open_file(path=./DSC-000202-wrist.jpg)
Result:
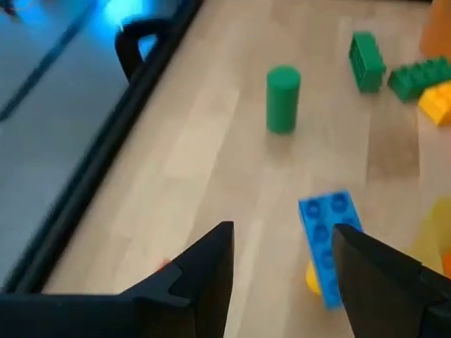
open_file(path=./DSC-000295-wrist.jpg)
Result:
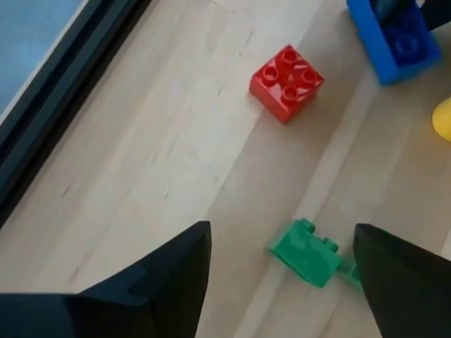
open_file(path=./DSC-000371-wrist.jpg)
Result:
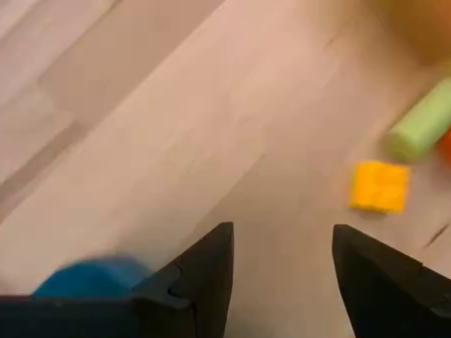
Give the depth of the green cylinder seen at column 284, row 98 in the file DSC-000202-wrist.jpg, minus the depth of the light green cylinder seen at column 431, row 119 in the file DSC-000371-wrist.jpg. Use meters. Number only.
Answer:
0.068
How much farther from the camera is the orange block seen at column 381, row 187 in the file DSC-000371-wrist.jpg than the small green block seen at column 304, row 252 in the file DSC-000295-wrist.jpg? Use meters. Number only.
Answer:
0.058
